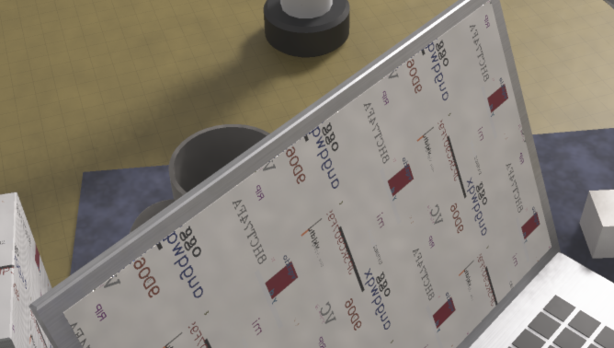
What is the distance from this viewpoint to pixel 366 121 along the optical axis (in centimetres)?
47.0

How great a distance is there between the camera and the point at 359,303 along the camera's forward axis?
48.6 cm

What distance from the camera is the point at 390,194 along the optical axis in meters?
0.491

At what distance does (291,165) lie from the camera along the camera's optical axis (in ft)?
1.439

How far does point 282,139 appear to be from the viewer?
0.433 m

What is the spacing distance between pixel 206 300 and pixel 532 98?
451 mm

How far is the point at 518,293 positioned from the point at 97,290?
0.325m

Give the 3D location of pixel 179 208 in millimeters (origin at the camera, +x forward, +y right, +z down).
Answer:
(397, -60, 16)

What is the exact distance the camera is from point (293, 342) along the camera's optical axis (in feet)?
1.494

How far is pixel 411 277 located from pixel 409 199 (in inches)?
1.91

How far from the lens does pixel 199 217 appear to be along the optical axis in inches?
15.93

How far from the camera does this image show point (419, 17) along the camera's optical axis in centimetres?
85.8

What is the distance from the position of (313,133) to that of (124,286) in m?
0.129

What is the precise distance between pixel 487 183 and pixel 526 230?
5.9cm

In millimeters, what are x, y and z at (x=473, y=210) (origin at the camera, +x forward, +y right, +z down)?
(545, 106, 23)

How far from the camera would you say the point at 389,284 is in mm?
500

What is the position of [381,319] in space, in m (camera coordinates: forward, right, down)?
(0.500, 0.044, 0.085)
